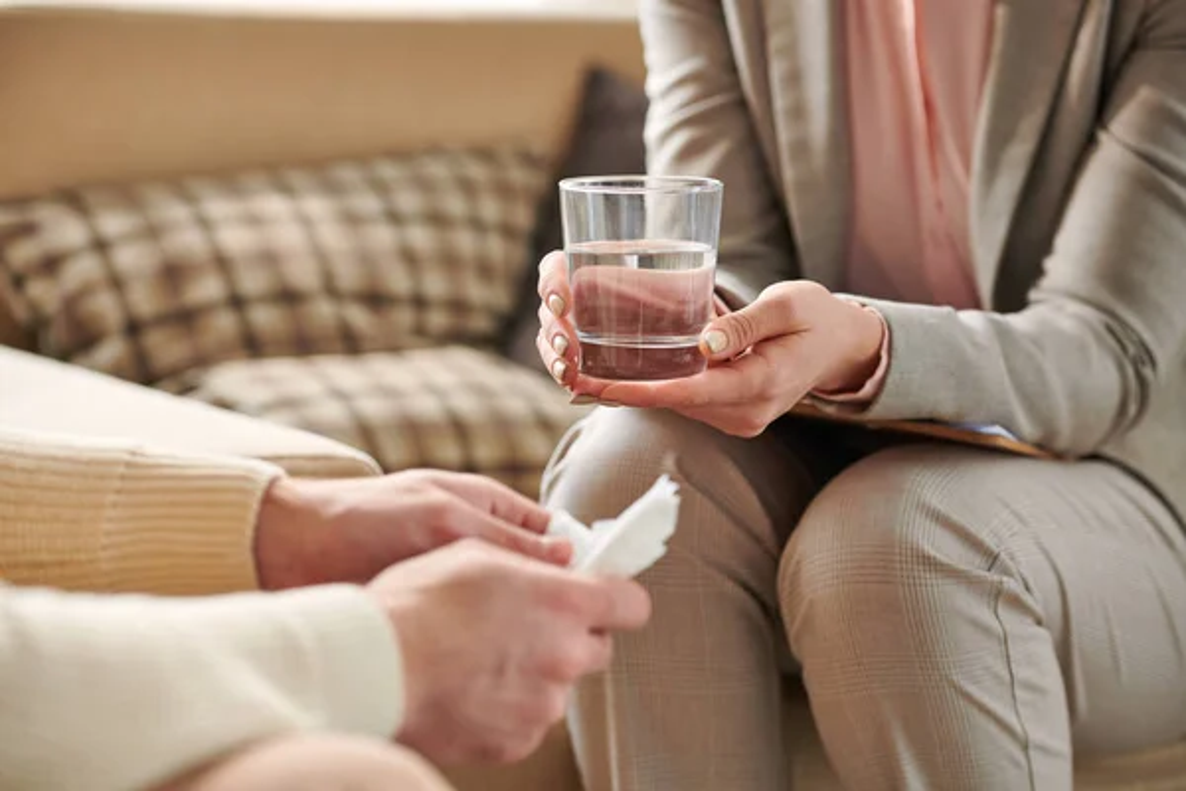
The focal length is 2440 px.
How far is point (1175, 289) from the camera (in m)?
1.351
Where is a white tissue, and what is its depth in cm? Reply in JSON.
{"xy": [623, 534], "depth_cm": 107.3}
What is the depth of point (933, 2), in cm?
142.1
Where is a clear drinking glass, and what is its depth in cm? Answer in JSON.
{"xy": [641, 271], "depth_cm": 120.1}
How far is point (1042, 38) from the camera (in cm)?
138.4
